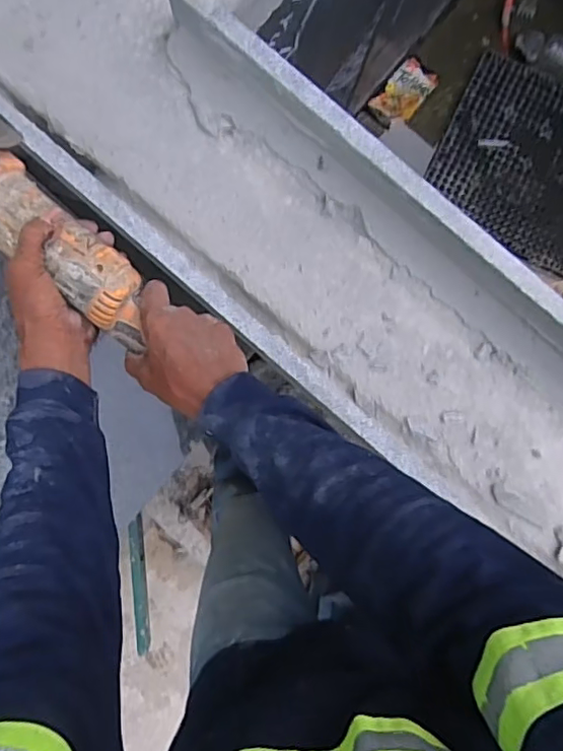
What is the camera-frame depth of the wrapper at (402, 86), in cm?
166.3
